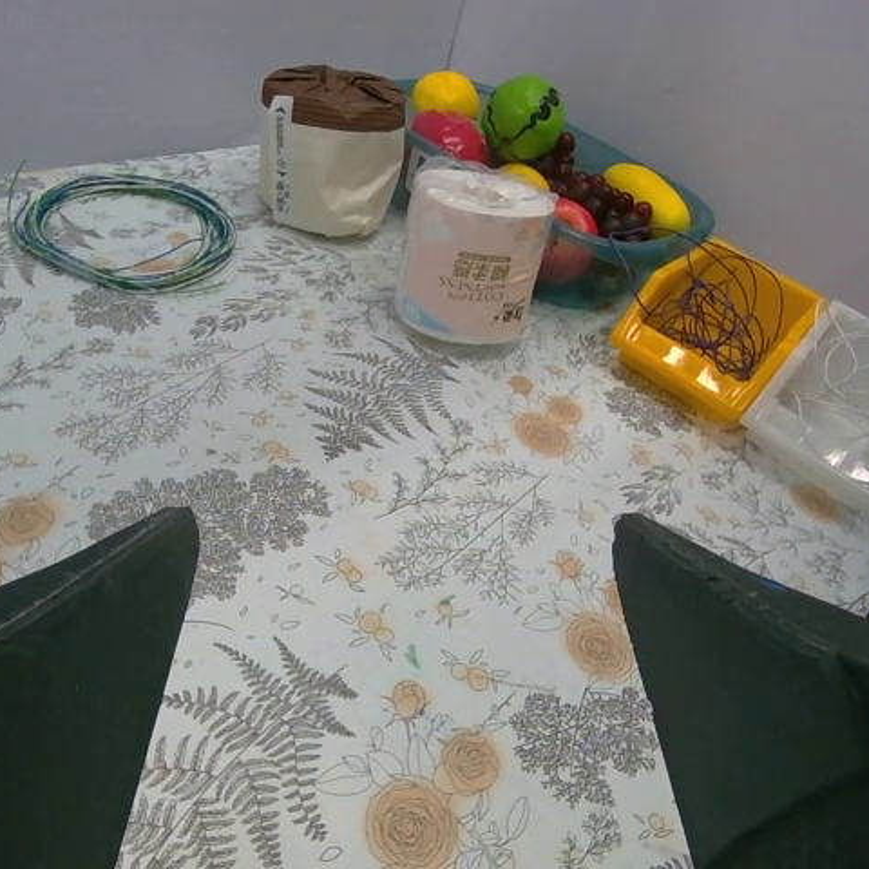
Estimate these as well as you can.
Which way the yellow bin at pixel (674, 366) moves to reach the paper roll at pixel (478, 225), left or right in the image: left.
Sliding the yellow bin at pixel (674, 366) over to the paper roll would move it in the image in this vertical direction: up.
